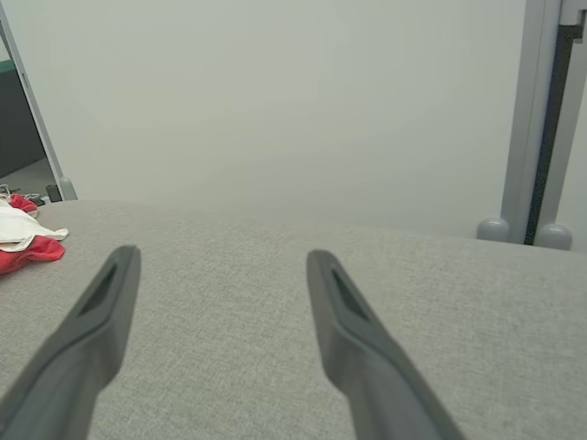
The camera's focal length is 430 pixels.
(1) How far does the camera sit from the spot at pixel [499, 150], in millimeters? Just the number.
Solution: 589
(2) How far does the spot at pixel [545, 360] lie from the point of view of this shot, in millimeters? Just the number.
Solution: 236
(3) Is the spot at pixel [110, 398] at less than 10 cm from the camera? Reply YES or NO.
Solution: NO
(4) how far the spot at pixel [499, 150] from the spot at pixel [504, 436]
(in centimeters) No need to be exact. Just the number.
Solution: 47
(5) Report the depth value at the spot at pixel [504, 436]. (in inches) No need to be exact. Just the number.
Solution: 8
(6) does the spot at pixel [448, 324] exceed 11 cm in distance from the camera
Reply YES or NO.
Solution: YES
